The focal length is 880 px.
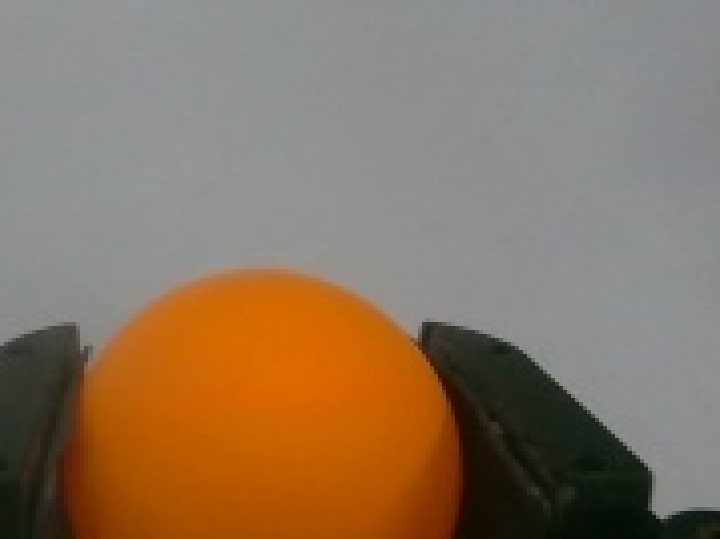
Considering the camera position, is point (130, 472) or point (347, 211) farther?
point (347, 211)

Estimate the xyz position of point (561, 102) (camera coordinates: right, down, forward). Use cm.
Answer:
(5.5, -4.7, 27.5)

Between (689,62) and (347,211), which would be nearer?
(347,211)

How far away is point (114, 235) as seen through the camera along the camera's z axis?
186 millimetres

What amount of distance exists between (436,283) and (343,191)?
0.105 feet

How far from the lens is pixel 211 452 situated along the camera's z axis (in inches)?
2.64

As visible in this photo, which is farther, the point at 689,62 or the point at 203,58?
the point at 689,62

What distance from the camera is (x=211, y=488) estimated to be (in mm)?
67

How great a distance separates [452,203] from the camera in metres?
0.23

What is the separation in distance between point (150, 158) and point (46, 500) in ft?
0.48

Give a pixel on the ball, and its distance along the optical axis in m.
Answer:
(259, 464), 0.067 m

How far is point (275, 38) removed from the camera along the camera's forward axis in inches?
9.68

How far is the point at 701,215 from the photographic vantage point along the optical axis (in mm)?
267

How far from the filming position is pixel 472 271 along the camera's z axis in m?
0.22

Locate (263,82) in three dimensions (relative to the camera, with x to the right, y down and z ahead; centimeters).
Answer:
(-2.6, -4.9, 23.3)

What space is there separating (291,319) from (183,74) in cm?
16.4

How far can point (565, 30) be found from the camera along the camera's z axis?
299 millimetres

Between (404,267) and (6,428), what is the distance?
15.2 centimetres
